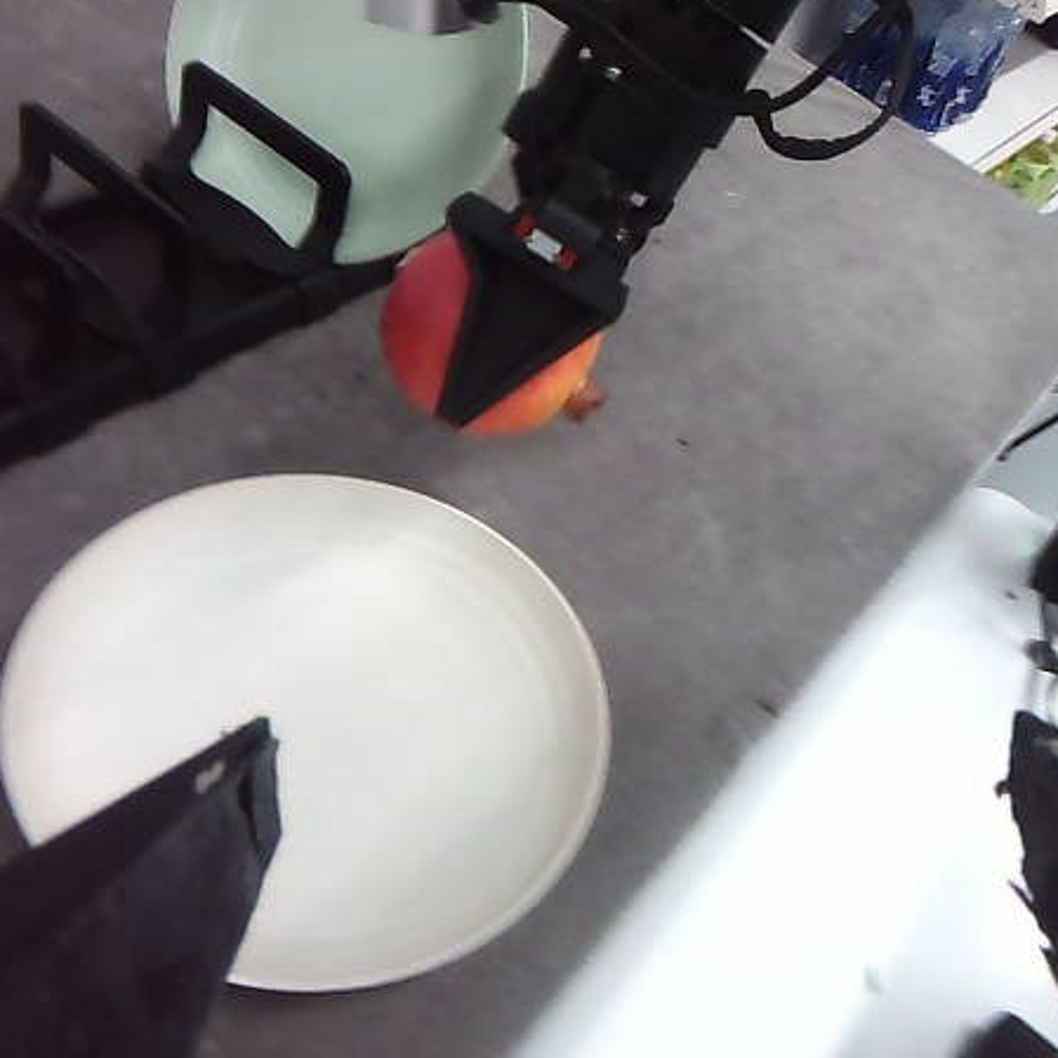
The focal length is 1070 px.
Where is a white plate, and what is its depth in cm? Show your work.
Pixel: (418, 668)
Endpoints: (77, 556), (550, 887)
Size in pixels = sqrt((550 - 77)^2 + (887 - 556)^2) = 577 px
Physical size ≈ 20.5 cm
Depth = focal length * physical size / size in pixels = 1070 * 20.5 / 577 = 38.0 cm
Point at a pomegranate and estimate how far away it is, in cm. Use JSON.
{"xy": [422, 309], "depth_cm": 41.8}
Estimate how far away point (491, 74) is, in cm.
52.2
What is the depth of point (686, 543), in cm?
52.1
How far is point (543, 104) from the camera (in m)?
0.38
